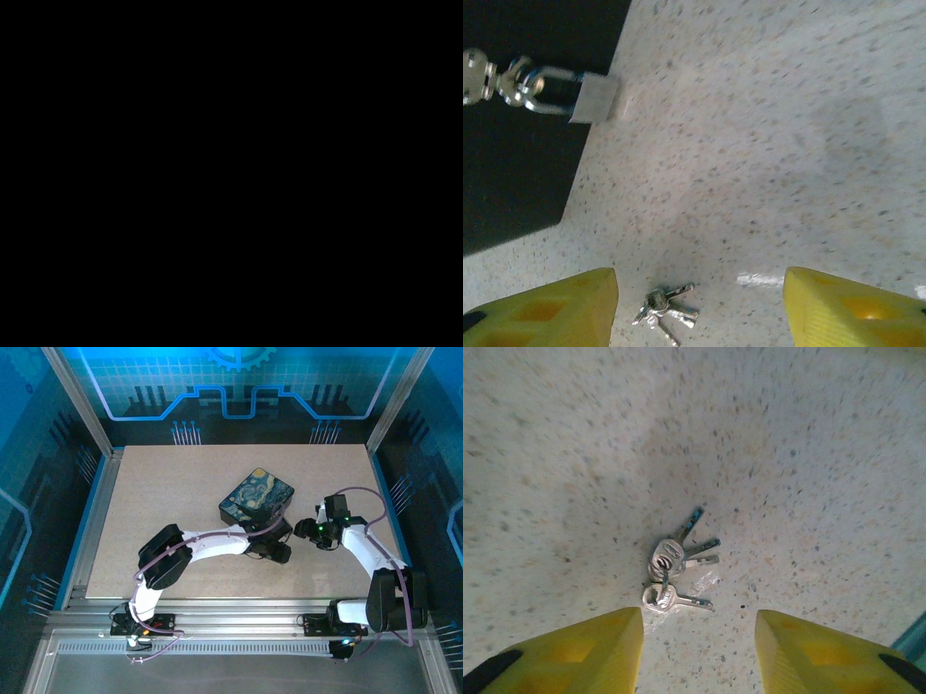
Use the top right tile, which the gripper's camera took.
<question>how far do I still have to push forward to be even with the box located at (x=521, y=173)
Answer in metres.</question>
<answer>0.082 metres.</answer>
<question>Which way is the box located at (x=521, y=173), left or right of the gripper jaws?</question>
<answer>Left.</answer>
